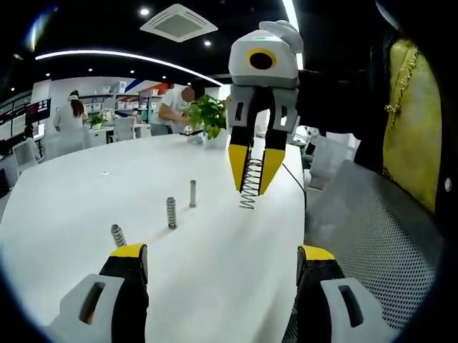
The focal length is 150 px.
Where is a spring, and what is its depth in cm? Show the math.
Pixel: (252, 178)
Opposite edges: (242, 182), (259, 184)
Size in the image = √((259 - 242)² + (184 - 182)²) = 17 px
Actual size ≈ 1.8 cm
Distance = focal length × actual size / size in the image = 150 × 1.8 / 17 = 15.9 cm
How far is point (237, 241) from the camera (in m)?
0.234
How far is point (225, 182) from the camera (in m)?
0.452
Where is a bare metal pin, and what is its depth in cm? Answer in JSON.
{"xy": [193, 204], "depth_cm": 31.0}
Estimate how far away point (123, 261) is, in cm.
6.6
